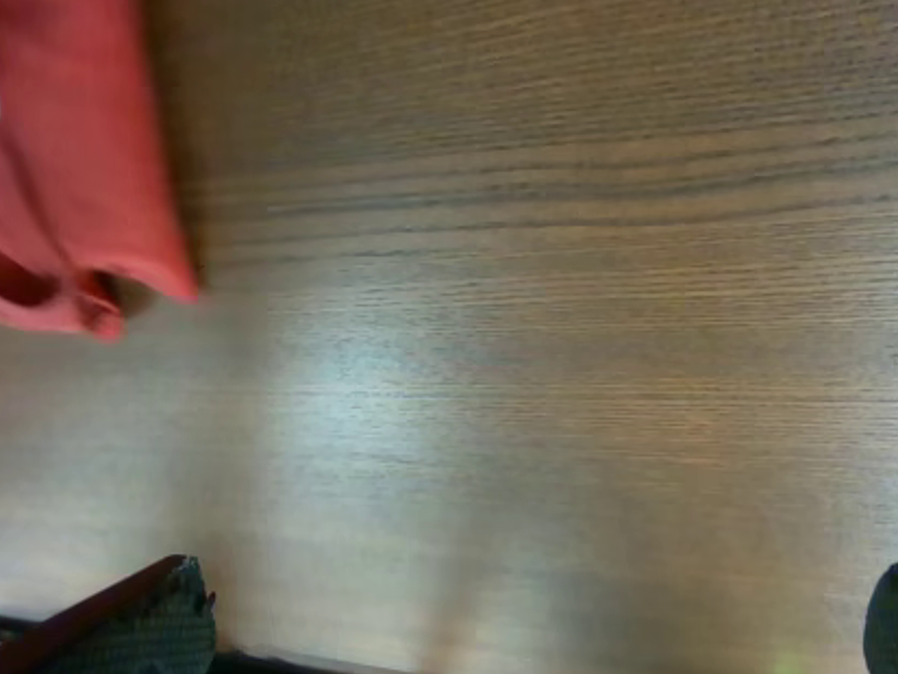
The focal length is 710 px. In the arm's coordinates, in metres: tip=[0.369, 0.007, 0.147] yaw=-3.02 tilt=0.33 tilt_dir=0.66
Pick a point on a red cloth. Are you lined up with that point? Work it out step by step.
Red cloth: at (31, 211)
Where the gripper would land: (685, 176)
Gap right in the picture ≈ -0.264 m
Gap up in the picture ≈ -0.038 m
Picture right, in the arm's axes = (cos(yaw), sin(yaw)) = (cos(-3.02), sin(-3.02)) = (-0.993, -0.121)
Picture up, in the arm's axes = (-sin(yaw), cos(yaw)) = (0.121, -0.993)
Move = gap right × picture right + gap up × picture up = -0.264 × (-0.993, -0.121) + (-0.038) × (0.121, -0.993) = (0.258, 0.070) m
New position = tip + move = (0.369, 0.007) + (0.258, 0.070) = (0.627, 0.077) m
Length of the move = √(0.258² + 0.070²) = 0.267 m
Lined up (within 0.02 m)? 0.267 ≥ 0.02, so no
